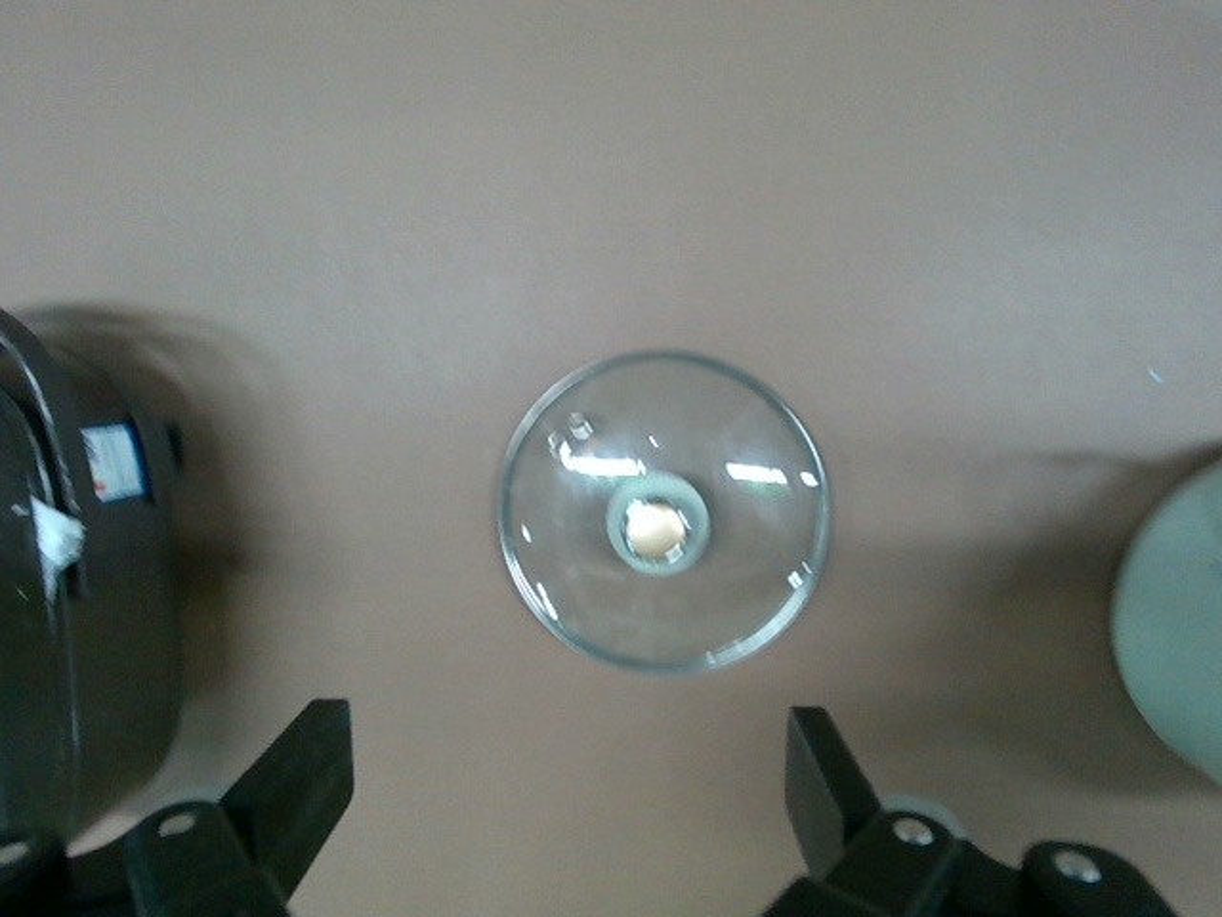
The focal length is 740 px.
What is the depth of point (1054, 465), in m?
0.52
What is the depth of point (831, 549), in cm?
54.1
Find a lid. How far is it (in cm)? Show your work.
Pixel: (663, 486)
Opposite edges: (499, 511), (827, 511)
Apparent size = 827 − 499 = 328 px
Actual size ≈ 24.2 cm
Distance from the camera = focal length × actual size ÷ apparent size = 740 × 24.2 ÷ 328 = 54.6 cm
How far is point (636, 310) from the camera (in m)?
0.53
